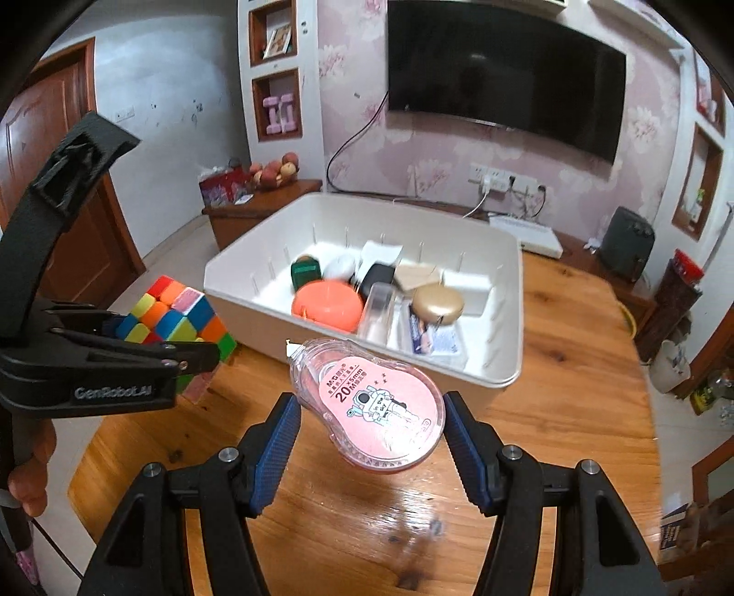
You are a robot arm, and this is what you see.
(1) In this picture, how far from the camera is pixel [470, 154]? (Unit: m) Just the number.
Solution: 1.077
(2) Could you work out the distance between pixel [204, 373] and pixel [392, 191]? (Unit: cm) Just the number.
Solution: 140.3
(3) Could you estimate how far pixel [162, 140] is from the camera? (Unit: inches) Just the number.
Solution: 54.9
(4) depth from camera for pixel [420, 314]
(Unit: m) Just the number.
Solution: 0.274
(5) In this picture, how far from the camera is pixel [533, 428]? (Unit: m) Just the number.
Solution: 0.227
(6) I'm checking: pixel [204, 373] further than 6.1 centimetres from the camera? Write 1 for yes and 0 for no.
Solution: 1
